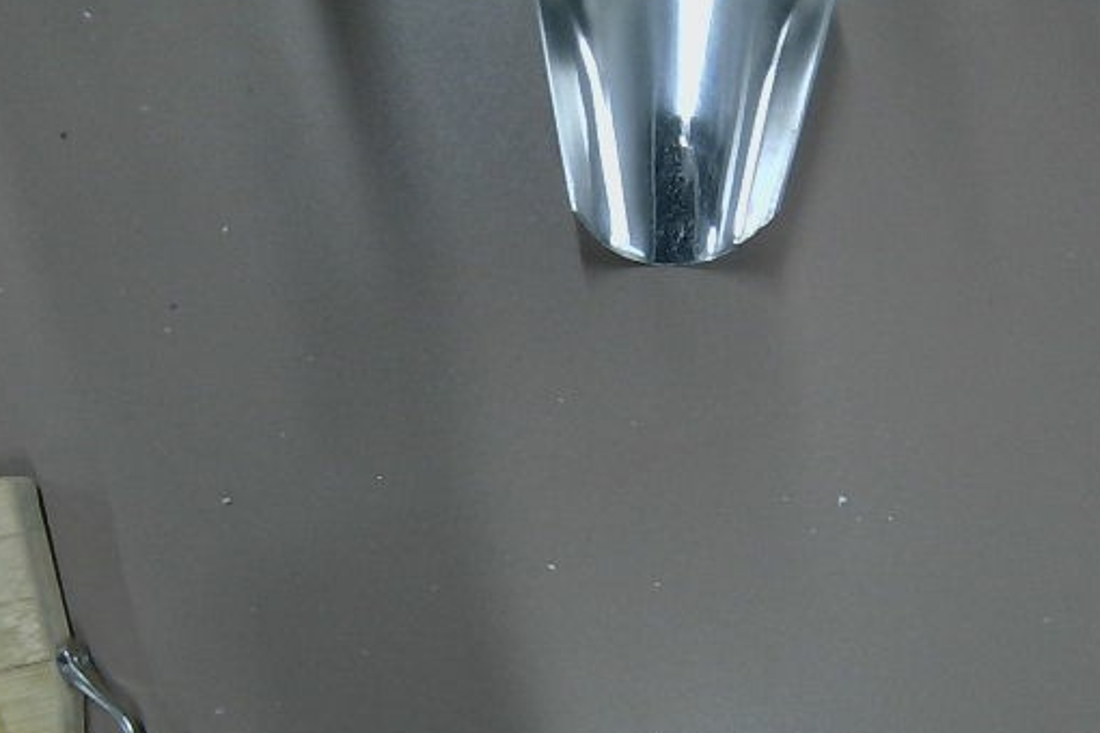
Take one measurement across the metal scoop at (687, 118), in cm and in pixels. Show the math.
True span ≈ 8.1 cm
Opposite edges: (557, 118), (801, 118)
Span in the image = 801 - 557 = 244 px
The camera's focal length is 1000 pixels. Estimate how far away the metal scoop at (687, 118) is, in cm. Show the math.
Depth = focal length * true span / span in the image = 1000 * 8.1 / 244 = 33.2 cm
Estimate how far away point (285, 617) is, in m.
0.359
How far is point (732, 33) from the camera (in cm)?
32.2
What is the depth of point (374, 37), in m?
0.353
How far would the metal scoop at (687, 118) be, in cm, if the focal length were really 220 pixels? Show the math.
Depth = focal length * true span / span in the image = 220 * 8.1 / 244 = 7.3 cm
